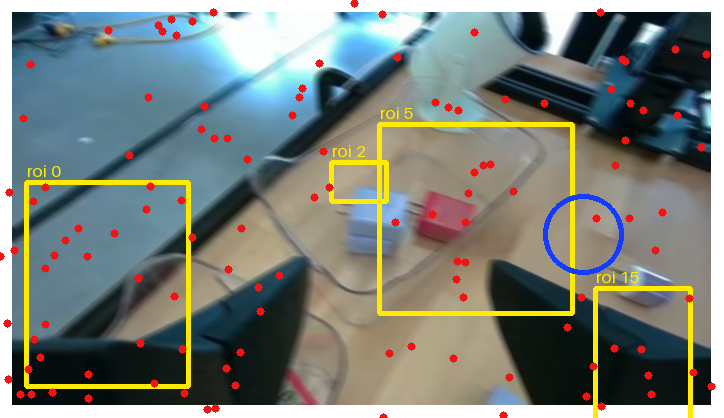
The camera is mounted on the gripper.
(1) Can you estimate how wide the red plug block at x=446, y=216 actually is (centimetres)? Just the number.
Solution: 5.2
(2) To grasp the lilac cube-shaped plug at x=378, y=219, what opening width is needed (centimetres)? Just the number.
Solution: 5.5
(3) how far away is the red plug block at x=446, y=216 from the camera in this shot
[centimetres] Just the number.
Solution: 38.7
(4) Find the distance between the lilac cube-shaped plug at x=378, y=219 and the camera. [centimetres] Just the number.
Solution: 35.4
